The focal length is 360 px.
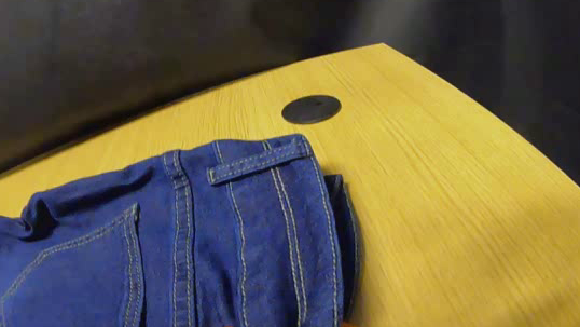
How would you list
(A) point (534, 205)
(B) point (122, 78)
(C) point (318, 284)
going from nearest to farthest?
1. (C) point (318, 284)
2. (A) point (534, 205)
3. (B) point (122, 78)

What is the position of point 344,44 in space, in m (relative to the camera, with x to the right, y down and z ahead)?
(0.079, -0.197, 0.487)

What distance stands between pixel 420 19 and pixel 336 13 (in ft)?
0.44

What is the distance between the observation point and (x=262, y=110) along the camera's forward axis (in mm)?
376

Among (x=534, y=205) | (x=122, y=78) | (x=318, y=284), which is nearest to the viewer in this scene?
(x=318, y=284)

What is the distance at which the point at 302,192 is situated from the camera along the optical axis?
0.19 meters

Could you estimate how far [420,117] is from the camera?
1.019ft

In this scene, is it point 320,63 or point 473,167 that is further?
point 320,63

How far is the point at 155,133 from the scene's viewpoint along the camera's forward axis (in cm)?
38.7

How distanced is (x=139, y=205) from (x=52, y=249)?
0.266ft

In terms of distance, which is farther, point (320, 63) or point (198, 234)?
point (320, 63)

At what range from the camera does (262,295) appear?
0.15 meters

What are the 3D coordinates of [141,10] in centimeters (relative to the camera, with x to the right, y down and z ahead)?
(-17.5, -22.1, 37.4)

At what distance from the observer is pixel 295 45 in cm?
46.8

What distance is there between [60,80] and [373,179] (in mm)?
409

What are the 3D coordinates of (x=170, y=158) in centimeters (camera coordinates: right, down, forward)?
(-7.6, -0.6, 22.1)

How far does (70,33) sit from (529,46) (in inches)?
25.62

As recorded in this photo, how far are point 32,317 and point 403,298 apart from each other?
220mm

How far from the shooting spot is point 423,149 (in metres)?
0.27

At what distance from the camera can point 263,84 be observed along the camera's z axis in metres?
0.44

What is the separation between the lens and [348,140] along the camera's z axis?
0.30m

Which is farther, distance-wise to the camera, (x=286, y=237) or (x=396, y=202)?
(x=396, y=202)

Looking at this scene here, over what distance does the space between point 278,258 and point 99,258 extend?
12.0cm
